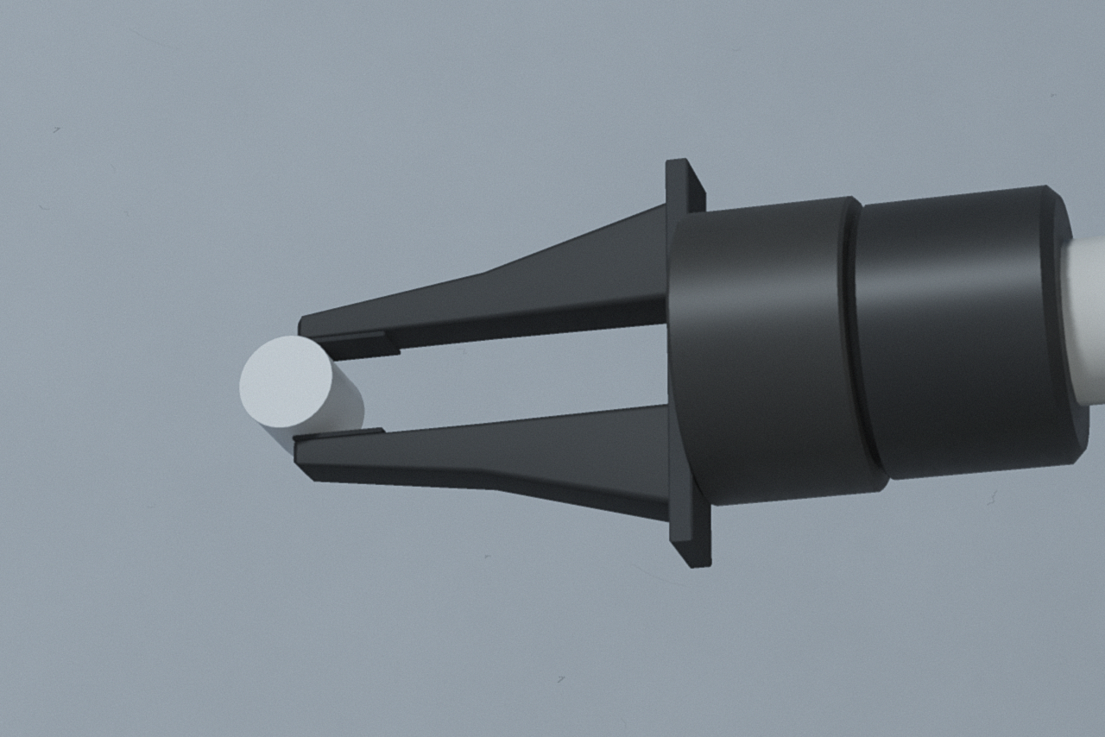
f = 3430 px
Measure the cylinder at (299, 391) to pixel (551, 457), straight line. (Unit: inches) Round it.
Approximately 3in.
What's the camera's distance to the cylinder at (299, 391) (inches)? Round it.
Around 34in.
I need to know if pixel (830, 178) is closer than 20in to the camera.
no
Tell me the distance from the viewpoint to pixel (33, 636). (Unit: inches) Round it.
45in, roughly.
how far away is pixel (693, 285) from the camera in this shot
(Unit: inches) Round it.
It's about 33in away.
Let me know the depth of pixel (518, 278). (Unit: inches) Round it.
35in, roughly.
